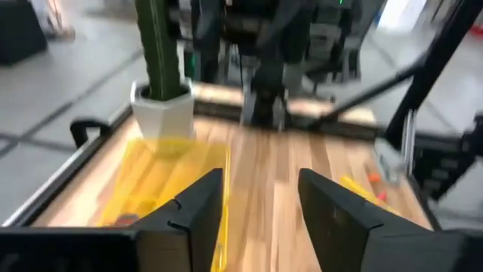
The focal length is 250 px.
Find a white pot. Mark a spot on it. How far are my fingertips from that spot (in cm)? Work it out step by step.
Where the fingertips would meet: at (265, 180), depth ≈ 11.0 cm
White pot: at (163, 117), depth ≈ 49.6 cm
Forward = object depth - fingertip depth = 49.6 - 11.0 = 38.6 cm
Right of the fingertips ≈ -17.2 cm
Down from the fingertips ≈ -6.1 cm
Total distance = √(forward² + right² + down²) = √(38.6² + (-17.2)² + (-6.1)²) = 42.7 cm
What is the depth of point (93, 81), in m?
2.529
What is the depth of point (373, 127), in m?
0.706
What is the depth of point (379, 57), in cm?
378.5
